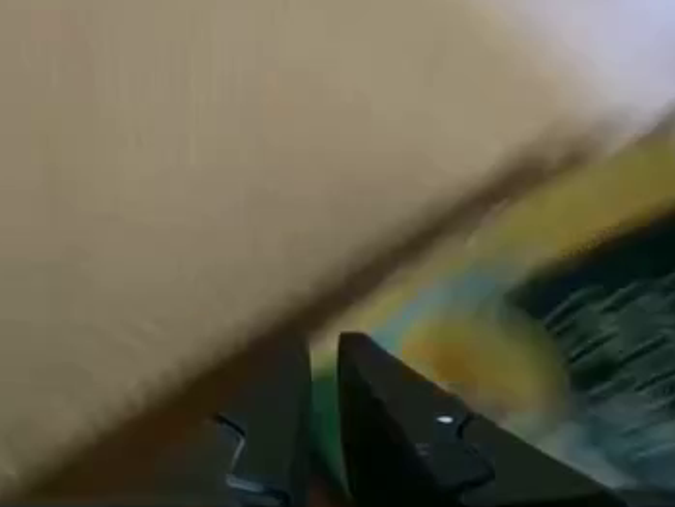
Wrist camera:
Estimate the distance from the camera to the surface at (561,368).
7 inches
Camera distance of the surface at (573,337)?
7 inches
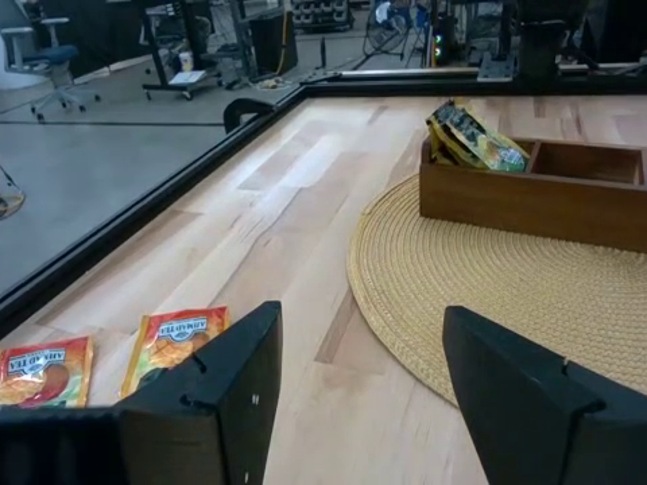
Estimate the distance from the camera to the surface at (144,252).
16 inches
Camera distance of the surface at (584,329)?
10 inches
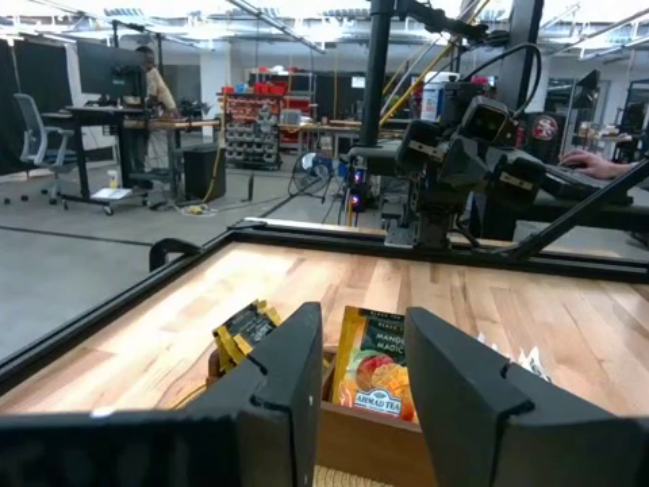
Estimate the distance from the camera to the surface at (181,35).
180 inches
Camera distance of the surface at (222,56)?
184 inches
